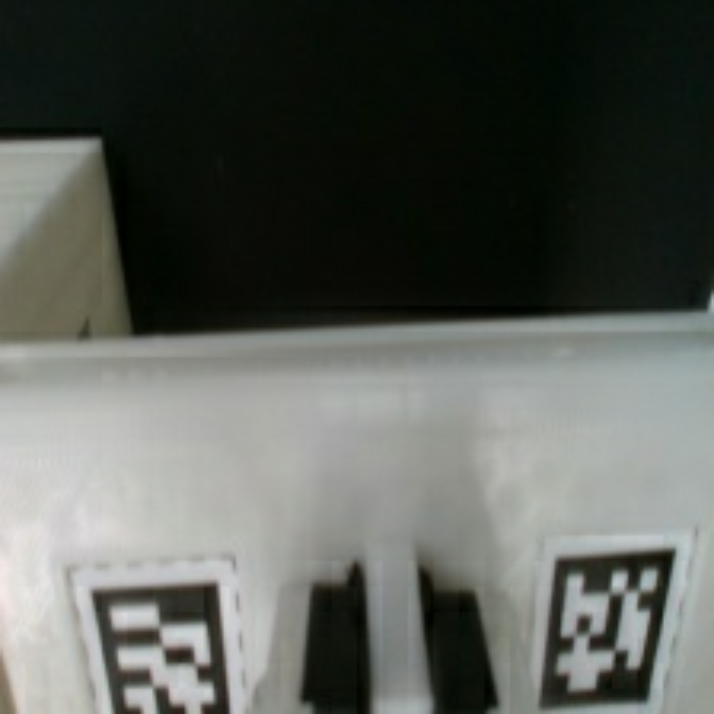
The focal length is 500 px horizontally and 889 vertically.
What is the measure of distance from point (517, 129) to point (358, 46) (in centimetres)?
4.0

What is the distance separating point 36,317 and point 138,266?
43 millimetres

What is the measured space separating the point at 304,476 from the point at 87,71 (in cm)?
8.6

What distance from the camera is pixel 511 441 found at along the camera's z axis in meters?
0.071

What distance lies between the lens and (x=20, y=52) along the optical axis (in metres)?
0.115

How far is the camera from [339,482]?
0.233 feet

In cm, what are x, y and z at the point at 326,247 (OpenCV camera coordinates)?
(-0.9, -1.5, 13.0)

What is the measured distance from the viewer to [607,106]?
120 millimetres

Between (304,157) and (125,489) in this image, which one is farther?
(304,157)

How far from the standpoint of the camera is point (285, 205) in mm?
126

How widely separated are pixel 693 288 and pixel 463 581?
9.7 centimetres

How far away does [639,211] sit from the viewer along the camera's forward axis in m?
0.128

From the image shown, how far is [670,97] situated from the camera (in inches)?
4.73

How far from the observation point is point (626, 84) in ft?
0.391

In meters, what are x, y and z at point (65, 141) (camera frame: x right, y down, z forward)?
(-0.071, -0.028, 0.121)

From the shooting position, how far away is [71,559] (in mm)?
72

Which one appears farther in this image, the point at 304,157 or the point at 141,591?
the point at 304,157

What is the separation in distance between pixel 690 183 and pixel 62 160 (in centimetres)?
14.9

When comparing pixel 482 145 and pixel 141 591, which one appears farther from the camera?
pixel 482 145

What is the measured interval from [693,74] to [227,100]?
0.360 ft

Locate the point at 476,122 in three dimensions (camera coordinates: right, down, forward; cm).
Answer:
(2.8, -3.1, 12.1)
